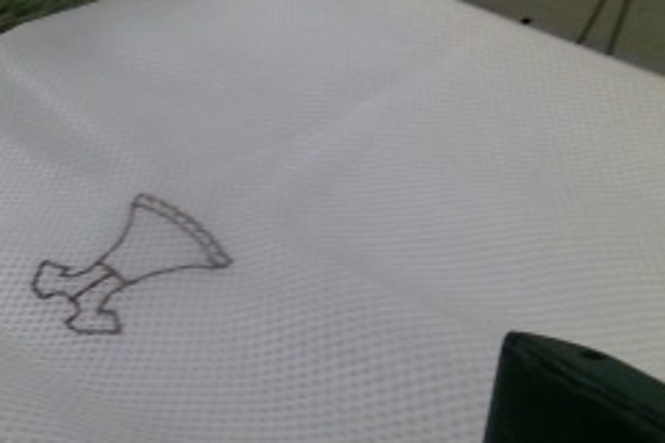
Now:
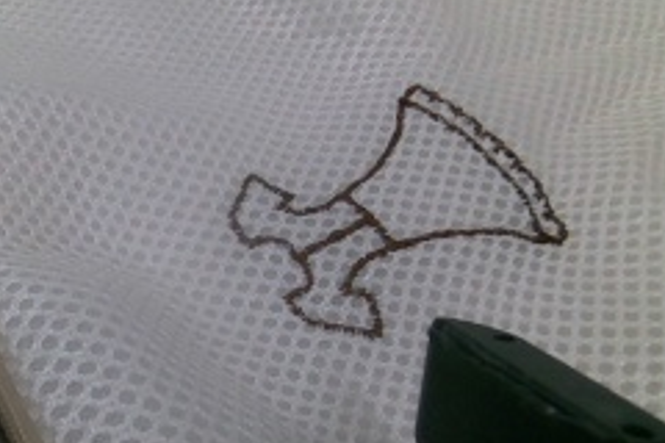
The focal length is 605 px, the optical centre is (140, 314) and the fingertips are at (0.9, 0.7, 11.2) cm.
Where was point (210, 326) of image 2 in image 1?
[20, 344]
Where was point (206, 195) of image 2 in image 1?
[17, 276]
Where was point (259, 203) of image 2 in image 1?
[48, 275]
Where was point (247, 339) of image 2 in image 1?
[43, 346]
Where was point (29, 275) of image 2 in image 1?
out of view
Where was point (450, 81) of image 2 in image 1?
[158, 189]
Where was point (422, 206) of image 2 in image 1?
[143, 260]
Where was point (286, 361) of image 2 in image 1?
[66, 353]
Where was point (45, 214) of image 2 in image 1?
out of view
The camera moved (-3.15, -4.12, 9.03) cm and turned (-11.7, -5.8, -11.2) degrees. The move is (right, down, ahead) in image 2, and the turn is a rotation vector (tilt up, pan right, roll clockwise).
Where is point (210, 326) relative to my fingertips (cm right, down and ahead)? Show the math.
Same point in image 1: (20, 344)
Lens distortion: small
With the camera's turn undone = (20, 344) rotated by (11.7, 5.8, 11.2) degrees = (90, 203)
Shift in y = 203 - 326 = -123 px
Pixels from centre = 203 - 314 = -111 px
Depth = (focal length * move down - pixels from centre * move ahead) / shift = (605 * (-4.12) - (-111) * 9.03) / (-123) = (-2492.6 - (-1002.33)) / (-123) = -1490.27 / (-123) = 12.1 cm
Right of the camera = (x - centre x) * depth / focal length = (210 - 140) * 12.1 / 605 = 1.4 cm
Down from the camera = (y - centre y) * depth / focal length = (326 - 314) * 12.1 / 605 = 0.2 cm
From the fingertips = (right, down, depth) - fingertips = (1.4, 0.2, 12.1) - (0.9, 0.7, 11.2) = (0.5, -0.5, 0.9) cm
Between the fingers? maybe
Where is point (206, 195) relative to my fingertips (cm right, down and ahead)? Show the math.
Same point in image 1: (17, 276)
Lens distortion: small
With the camera's turn undone = (17, 276) rotated by (11.7, 5.8, 11.2) degrees = (98, 133)
Shift in x = 98 - 206 = -108 px
Pixels from centre = 98 - 140 = -42 px
Depth = (focal length * move right - pixels from centre * move ahead) / shift = (605 * (-3.15) - (-42) * 9.03) / (-108) = (-1905.75 - (-379.26)) / (-108) = -1526.49 / (-108) = 14.1 cm
Right of the camera = (x - centre x) * depth / focal length = (206 - 140) * 14.1 / 605 = 1.5 cm
Down from the camera = (y - centre y) * depth / focal length = (195 - 314) * 14.1 / 605 = -2.8 cm
From the fingertips = (right, down, depth) - fingertips = (1.5, -2.8, 14.1) - (0.9, 0.7, 11.2) = (0.6, -3.5, 2.9) cm
Between the fingers? no
